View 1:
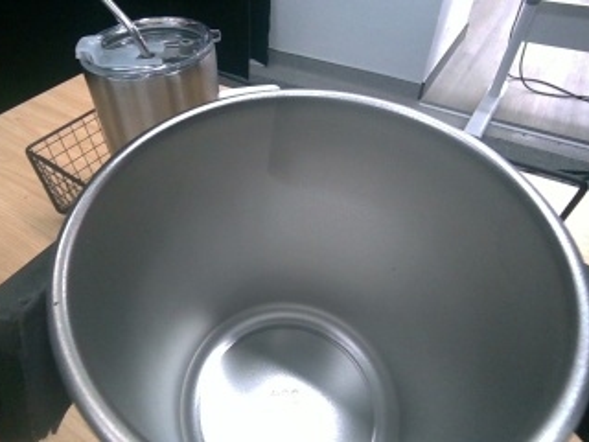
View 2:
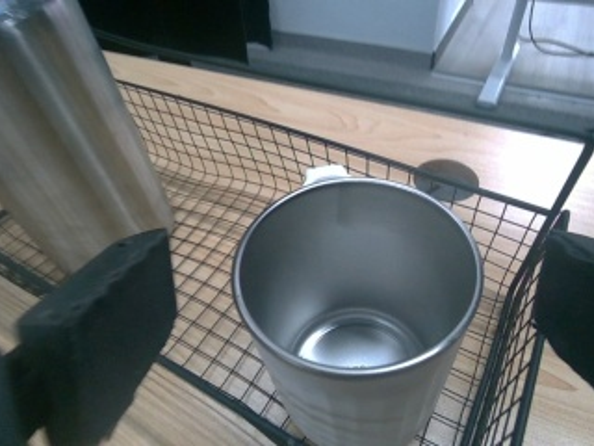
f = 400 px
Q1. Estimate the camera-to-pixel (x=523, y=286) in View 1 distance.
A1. 7.8cm

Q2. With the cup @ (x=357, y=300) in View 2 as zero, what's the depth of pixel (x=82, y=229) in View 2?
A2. 3.5cm

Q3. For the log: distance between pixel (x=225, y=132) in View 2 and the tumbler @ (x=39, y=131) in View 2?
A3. 19.1cm

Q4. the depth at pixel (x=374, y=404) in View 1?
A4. 10.5cm

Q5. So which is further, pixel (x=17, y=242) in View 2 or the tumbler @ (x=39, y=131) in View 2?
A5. pixel (x=17, y=242) in View 2

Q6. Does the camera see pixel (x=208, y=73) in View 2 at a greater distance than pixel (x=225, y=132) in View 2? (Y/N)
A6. Y

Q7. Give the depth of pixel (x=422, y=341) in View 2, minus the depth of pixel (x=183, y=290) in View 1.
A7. 10.4cm

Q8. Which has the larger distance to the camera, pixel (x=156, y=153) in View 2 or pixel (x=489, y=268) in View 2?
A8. pixel (x=156, y=153) in View 2

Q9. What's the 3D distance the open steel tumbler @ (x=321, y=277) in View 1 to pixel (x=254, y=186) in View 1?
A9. 3.3cm

